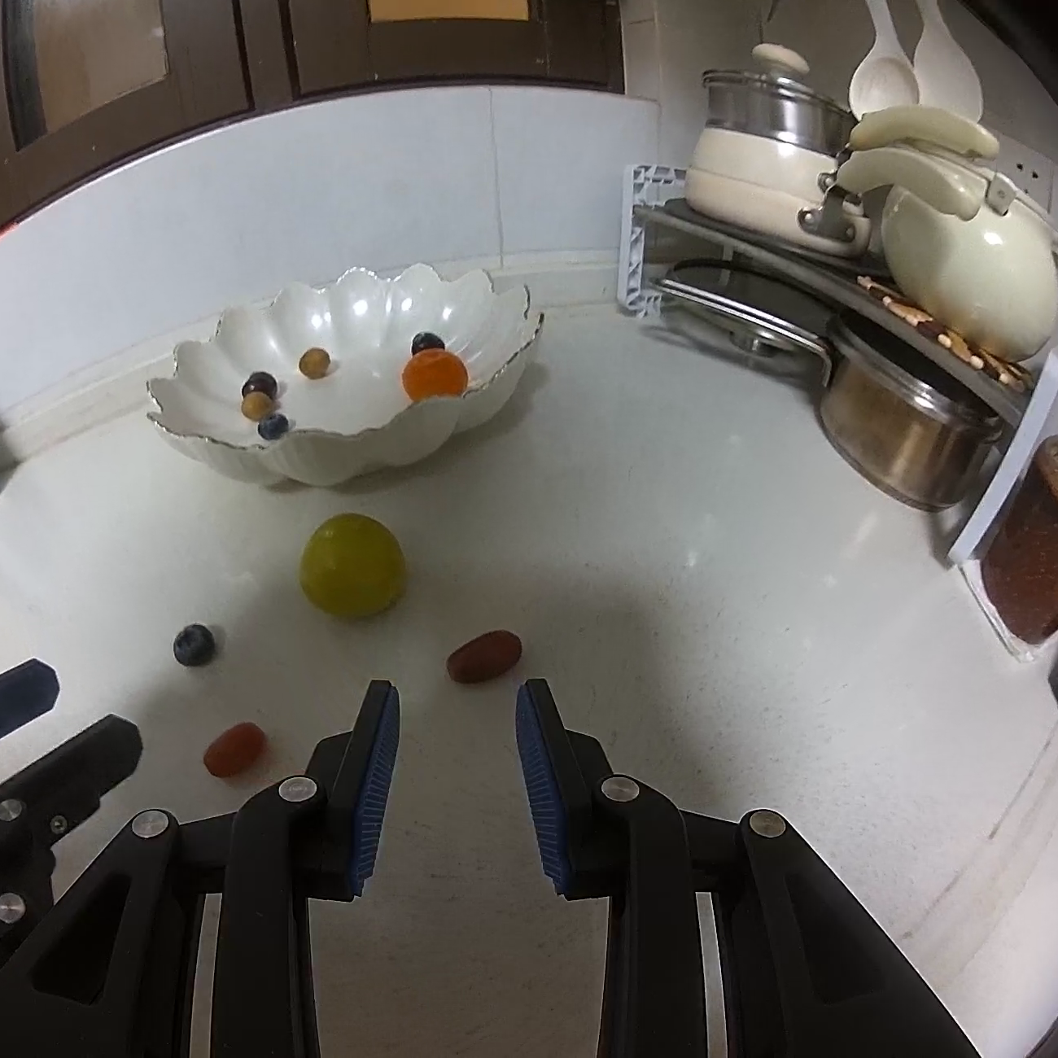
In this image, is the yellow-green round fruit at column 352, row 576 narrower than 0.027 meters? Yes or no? No
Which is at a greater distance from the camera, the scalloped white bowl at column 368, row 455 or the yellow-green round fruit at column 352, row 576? The scalloped white bowl
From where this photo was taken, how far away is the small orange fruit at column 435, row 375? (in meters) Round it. Approximately 0.32 meters
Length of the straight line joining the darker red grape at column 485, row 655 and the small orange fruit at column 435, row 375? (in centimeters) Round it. Approximately 20 centimeters
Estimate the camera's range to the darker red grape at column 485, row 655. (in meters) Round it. Approximately 0.21 meters
